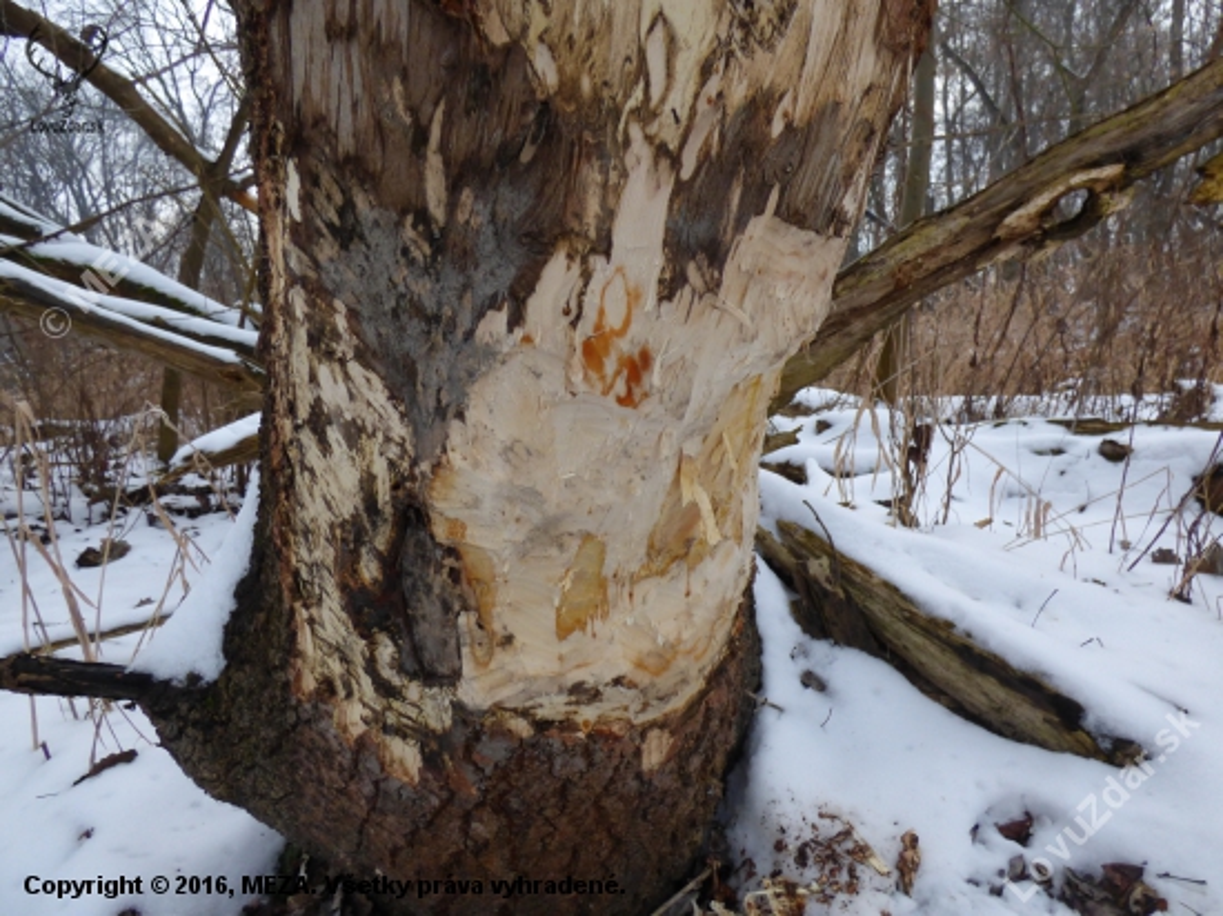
What's the distance from my viewpoint to the fallen log @ 926,648? Tell me briefly.
It's about 39.3 inches away.

